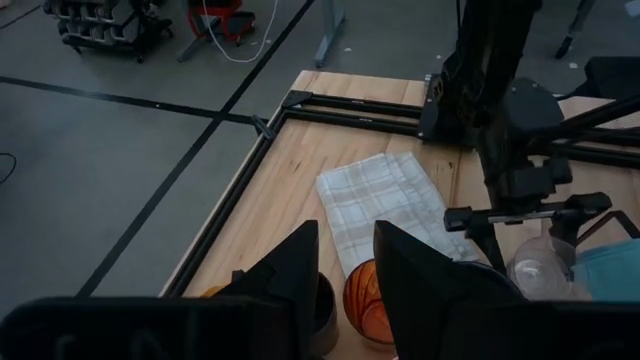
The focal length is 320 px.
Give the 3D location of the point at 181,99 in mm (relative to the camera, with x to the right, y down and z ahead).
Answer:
(-1053, -627, 2413)

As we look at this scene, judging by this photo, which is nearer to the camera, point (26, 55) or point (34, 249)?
point (34, 249)

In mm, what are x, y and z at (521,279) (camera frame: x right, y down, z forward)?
(249, 120, 401)

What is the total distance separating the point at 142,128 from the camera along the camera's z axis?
2267mm

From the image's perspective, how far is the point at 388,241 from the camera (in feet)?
0.288

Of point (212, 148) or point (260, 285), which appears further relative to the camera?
point (212, 148)

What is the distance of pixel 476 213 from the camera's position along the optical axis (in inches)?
16.21

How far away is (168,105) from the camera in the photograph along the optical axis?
7.838 ft

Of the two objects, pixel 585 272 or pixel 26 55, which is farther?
pixel 26 55

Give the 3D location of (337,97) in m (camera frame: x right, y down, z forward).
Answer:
(0.036, -0.203, 0.767)

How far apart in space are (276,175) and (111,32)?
2957mm

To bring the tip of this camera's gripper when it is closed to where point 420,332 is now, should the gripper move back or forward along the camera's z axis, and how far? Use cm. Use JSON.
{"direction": "back", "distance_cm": 3.9}

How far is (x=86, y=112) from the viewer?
2.500m

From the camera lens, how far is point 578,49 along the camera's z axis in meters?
2.072

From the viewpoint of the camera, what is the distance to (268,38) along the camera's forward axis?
2.775 m

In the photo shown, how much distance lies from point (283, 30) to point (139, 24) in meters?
1.265

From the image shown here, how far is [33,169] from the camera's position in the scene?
2166 mm

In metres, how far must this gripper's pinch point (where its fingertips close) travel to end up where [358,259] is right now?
0.411

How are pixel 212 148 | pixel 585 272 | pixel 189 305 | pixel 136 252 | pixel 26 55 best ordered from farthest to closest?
pixel 26 55 → pixel 212 148 → pixel 136 252 → pixel 585 272 → pixel 189 305

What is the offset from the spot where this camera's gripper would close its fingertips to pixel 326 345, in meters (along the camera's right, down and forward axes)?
(-0.005, 0.168, 0.262)

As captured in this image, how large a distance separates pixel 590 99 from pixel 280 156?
0.661 metres

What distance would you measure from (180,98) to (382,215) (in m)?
2.316

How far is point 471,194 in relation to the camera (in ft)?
1.882

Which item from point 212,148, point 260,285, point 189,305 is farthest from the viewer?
point 212,148

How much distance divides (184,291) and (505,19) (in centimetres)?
59.9

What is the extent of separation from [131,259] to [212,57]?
5.968 feet

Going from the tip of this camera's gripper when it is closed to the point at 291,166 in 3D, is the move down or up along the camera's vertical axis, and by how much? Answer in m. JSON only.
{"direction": "up", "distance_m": 0.054}
